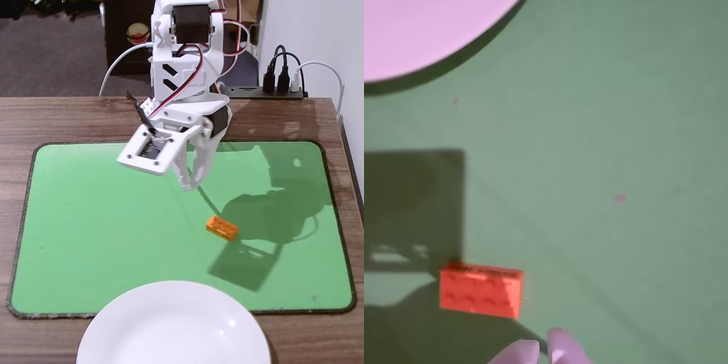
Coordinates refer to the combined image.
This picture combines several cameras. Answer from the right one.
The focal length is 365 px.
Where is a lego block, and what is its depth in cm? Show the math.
Position in the image: (481, 288)
Edge pixels: (440, 284), (522, 295)
Size in the image = √((522 − 440)² + (295 − 284)²) = 83 px
True size ≈ 3.6 cm
Distance from the camera = focal length × true size ÷ size in the image = 365 × 3.6 ÷ 83 = 15.8 cm
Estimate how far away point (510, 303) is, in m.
0.153
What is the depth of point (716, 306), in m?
0.145
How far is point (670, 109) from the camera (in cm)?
14.2
